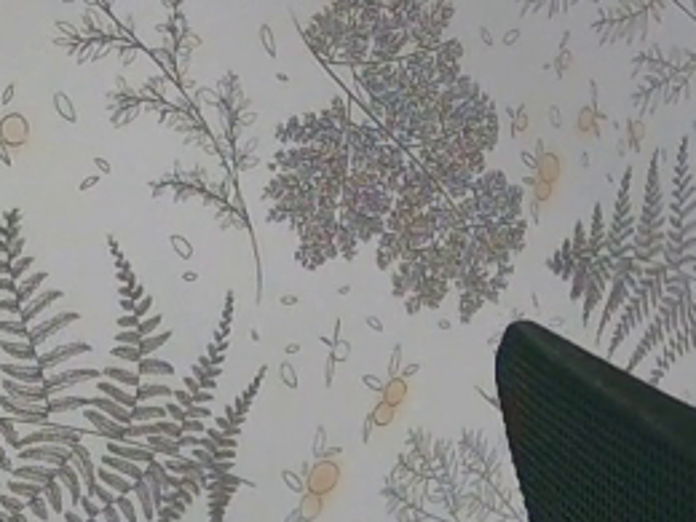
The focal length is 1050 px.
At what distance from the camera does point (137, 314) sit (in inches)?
10.60

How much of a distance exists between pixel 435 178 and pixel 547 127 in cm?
5.6

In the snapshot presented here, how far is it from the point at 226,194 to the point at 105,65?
0.052 meters

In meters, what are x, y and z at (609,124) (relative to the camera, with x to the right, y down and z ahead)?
(0.092, -0.049, 0.392)

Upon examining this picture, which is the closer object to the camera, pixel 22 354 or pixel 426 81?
pixel 22 354

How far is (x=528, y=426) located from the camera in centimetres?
14.0

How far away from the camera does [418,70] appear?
1.047 feet

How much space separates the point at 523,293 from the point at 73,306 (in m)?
0.180

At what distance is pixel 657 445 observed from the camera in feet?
0.336

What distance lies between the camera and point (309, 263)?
0.307 meters

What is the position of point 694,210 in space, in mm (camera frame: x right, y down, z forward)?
(138, -21, 448)

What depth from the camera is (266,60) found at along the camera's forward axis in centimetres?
27.9

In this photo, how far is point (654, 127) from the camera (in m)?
0.413

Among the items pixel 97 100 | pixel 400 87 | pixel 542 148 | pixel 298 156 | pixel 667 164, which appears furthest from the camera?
pixel 667 164

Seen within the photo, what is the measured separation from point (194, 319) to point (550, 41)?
6.24 inches

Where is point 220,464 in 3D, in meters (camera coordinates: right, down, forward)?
(-0.037, 0.058, 0.302)

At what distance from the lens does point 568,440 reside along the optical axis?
0.125 meters

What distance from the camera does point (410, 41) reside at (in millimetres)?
314

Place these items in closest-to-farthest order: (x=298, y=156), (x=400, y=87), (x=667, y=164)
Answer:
(x=298, y=156) → (x=400, y=87) → (x=667, y=164)

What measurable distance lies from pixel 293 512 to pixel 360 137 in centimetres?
11.6

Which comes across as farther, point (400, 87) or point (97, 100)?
point (400, 87)

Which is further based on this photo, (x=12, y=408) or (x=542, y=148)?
(x=542, y=148)

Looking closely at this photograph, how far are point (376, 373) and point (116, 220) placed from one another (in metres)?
0.113
